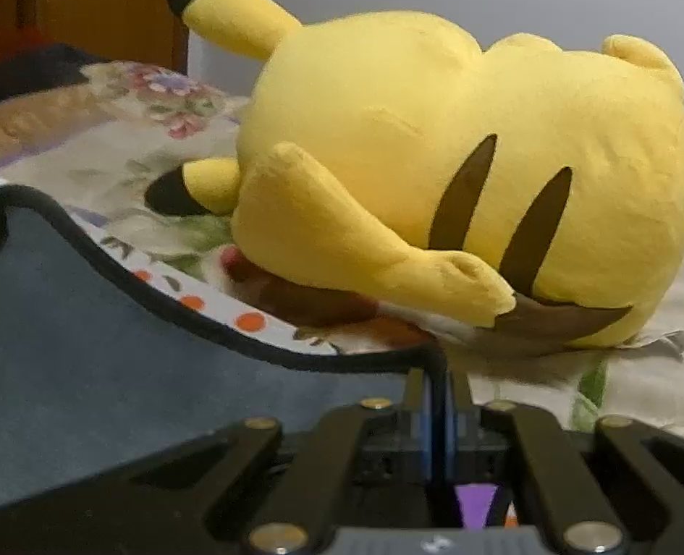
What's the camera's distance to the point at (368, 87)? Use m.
The camera is 0.37 m from the point at (368, 87).
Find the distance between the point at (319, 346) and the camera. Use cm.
I'd estimate 35 cm.
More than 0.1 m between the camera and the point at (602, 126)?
Yes.
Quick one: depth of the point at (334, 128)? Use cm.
It's roughly 37 cm from the lens.
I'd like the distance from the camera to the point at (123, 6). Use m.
Approximately 1.43 m.
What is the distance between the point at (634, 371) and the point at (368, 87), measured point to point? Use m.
It comes to 0.30 m.
